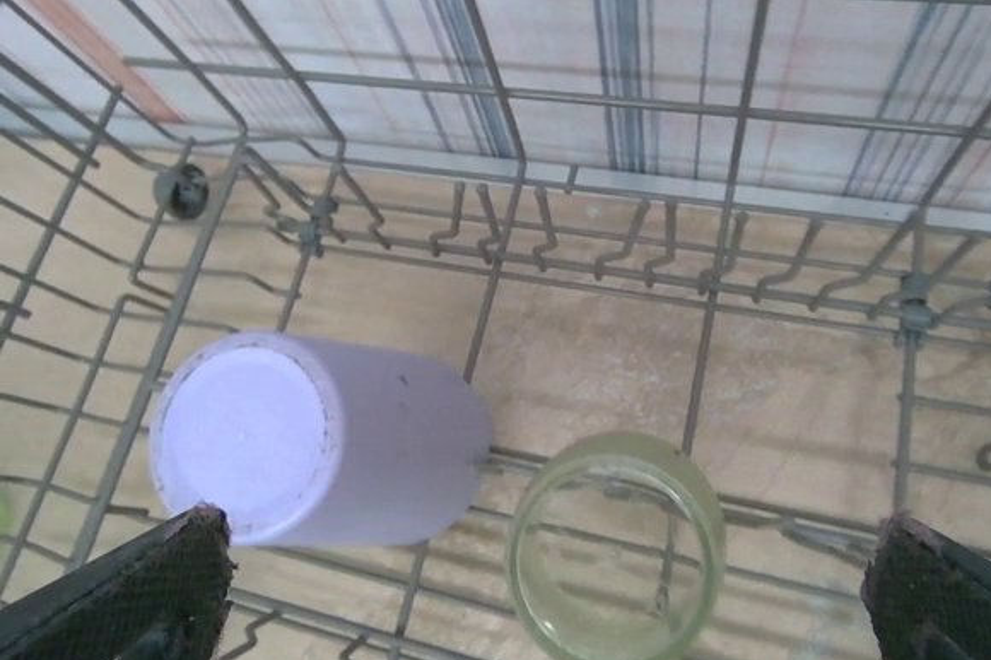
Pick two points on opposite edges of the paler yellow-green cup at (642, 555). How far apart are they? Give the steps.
Actual span ≈ 5.8 cm
Endpoints: (506, 555), (723, 555)
Span in pixels = 723 - 506 = 217 px
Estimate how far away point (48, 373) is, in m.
0.41
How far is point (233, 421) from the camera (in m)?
0.19
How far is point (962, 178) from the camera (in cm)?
33.9
